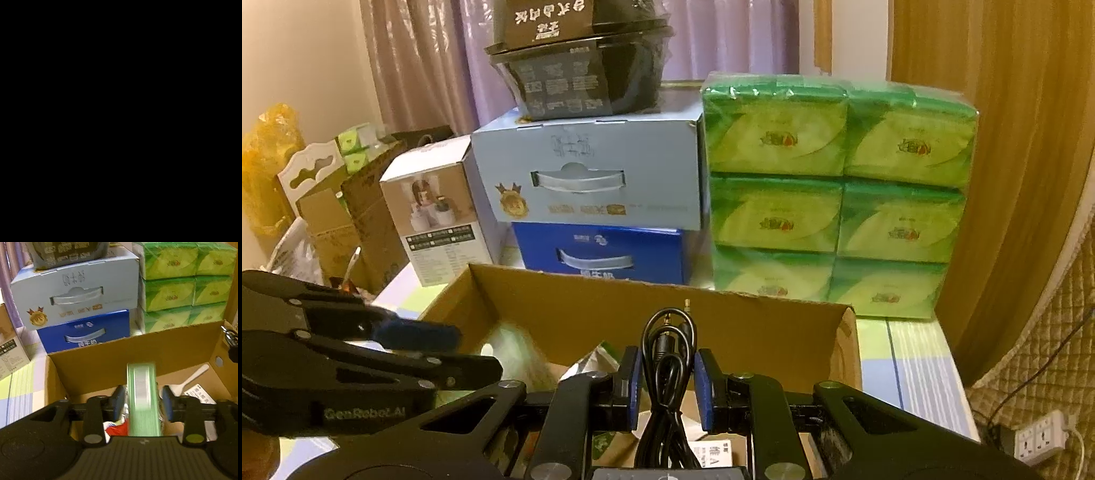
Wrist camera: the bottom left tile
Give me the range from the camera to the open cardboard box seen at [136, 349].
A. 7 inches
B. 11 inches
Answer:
B
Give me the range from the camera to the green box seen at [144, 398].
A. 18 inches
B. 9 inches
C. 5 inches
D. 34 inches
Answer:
C
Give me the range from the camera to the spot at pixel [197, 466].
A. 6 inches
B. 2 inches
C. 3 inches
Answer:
B
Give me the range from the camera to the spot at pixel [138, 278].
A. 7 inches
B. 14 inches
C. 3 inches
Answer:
B
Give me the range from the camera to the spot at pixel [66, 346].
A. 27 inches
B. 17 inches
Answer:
B
